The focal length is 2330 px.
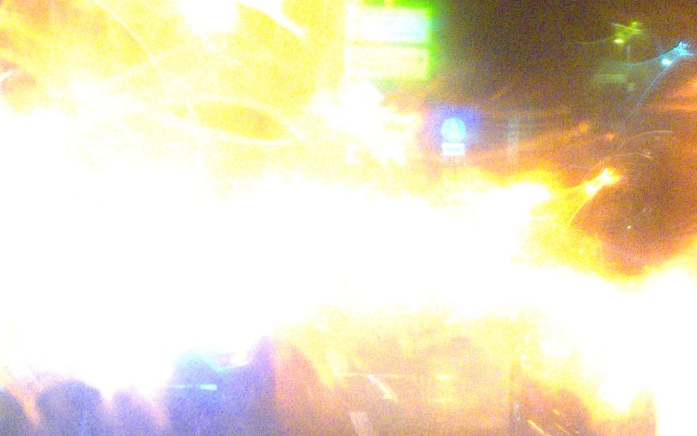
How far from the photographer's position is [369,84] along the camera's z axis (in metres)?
62.0

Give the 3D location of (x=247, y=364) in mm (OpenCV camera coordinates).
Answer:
(-621, 901, 14373)

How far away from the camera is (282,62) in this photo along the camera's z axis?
61.9 metres

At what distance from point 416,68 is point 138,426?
48107mm

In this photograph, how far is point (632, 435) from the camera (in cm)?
819

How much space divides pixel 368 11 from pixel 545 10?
15.3 ft

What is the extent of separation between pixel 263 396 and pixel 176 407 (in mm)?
543

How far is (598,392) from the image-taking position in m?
8.22

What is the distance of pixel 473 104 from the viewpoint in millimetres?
58143

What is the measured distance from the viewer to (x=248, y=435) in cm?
1439

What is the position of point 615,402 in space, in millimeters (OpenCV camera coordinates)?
(933, 639, 8209)

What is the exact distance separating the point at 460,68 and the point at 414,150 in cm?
249

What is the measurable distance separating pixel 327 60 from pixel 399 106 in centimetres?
226

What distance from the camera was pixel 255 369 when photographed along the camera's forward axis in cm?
1445

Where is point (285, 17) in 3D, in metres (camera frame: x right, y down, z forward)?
(-1.67, -5.30, 61.88)

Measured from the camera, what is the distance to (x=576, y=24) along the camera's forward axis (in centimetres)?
6174

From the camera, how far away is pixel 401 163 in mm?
62043
